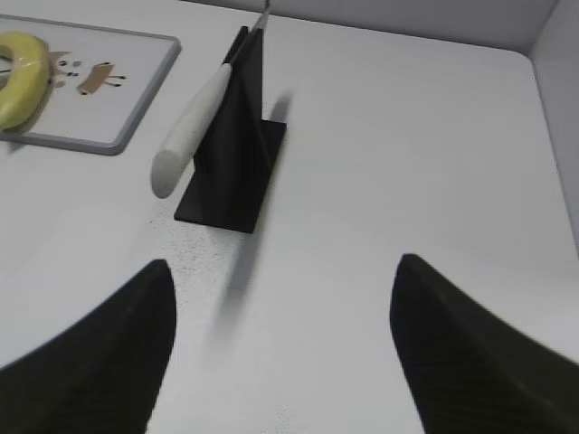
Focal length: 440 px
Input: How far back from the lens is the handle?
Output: 28.3 cm.
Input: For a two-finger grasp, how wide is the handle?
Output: 2.0 cm.
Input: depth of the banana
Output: 47.6 cm.
